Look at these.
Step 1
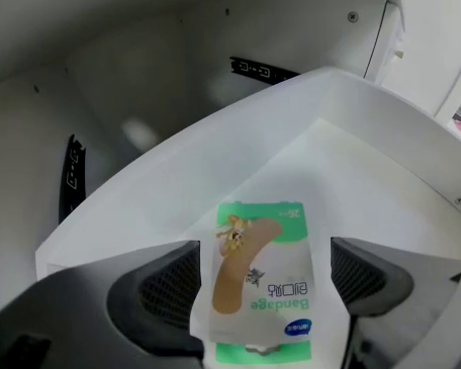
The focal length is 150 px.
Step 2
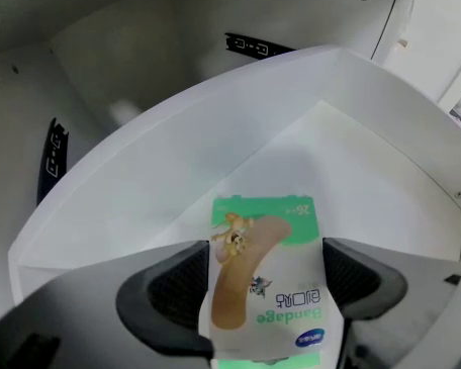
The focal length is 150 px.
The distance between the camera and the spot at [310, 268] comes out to 3.8 inches.
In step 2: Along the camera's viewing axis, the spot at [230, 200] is 4.8 inches out.
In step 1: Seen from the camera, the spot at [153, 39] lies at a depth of 11.8 inches.
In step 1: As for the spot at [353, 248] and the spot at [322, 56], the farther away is the spot at [322, 56].
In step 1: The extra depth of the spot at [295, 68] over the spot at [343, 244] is 5.1 inches.
